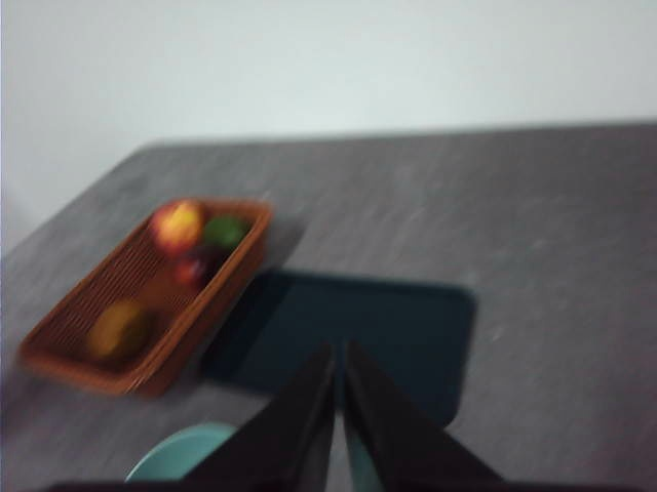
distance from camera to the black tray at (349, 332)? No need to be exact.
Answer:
48 cm
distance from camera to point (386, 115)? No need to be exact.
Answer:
77 cm
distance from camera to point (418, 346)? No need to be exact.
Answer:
44 cm
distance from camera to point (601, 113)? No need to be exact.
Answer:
65 cm
